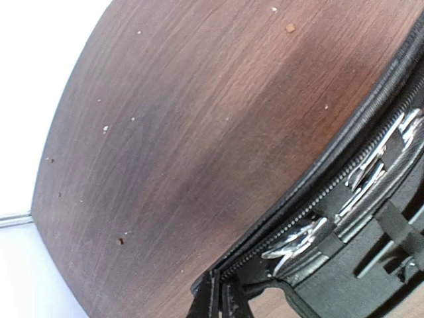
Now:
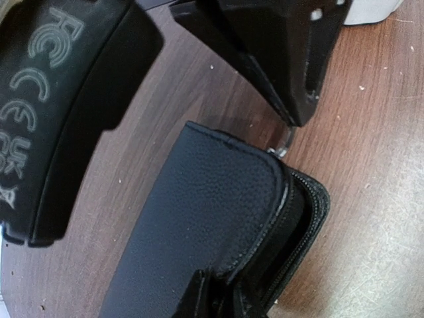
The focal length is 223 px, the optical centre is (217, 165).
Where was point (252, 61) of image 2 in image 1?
moved
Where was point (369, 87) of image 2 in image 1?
out of view
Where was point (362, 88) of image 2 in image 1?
out of view
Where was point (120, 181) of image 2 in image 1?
[326, 107]
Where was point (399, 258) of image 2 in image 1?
out of view
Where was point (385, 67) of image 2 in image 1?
out of view
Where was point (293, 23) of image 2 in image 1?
moved
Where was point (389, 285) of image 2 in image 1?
out of view
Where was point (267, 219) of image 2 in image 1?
moved
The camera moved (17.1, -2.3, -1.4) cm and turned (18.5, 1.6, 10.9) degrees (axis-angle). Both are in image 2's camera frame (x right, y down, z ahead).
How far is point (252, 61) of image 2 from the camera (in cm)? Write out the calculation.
In image 1: it moved, so can't triangulate
Depth ≈ 7.4 cm
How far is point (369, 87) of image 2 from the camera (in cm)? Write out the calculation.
In image 1: out of view, so can't triangulate
Depth ≈ 12.1 cm
